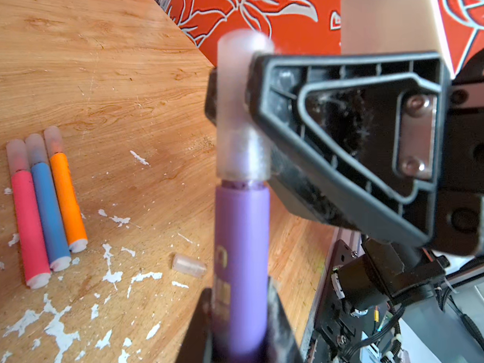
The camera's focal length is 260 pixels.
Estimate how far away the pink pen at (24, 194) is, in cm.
23.2
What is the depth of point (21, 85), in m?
0.31
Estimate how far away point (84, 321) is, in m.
0.21
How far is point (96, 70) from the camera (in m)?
0.41
